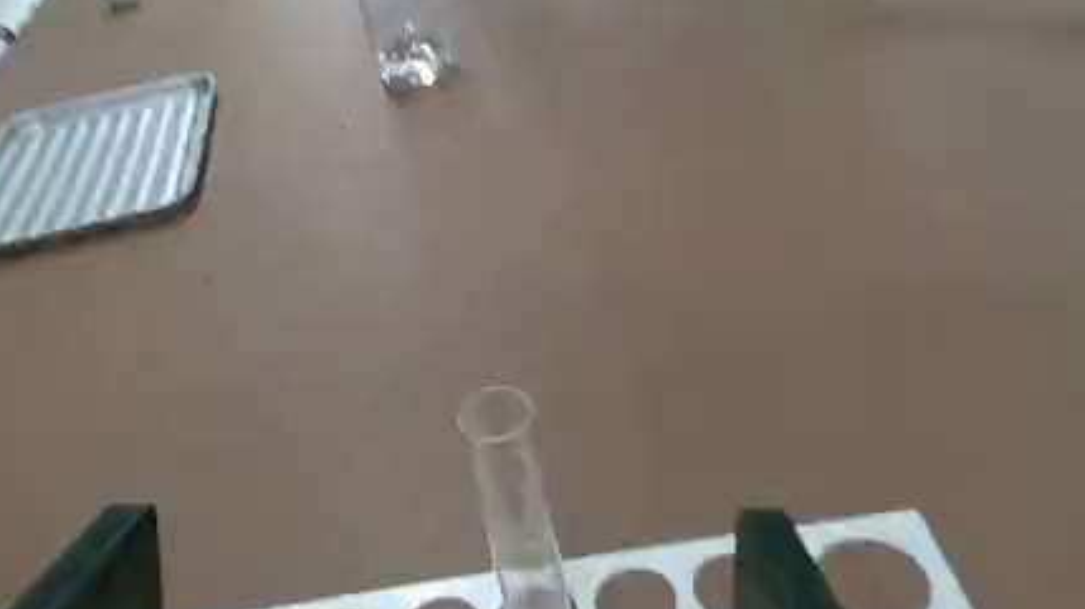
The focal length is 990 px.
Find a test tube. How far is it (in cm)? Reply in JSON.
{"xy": [496, 415], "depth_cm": 26.2}
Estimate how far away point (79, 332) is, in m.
0.608
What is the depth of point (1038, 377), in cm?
44.9
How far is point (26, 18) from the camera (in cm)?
125.2
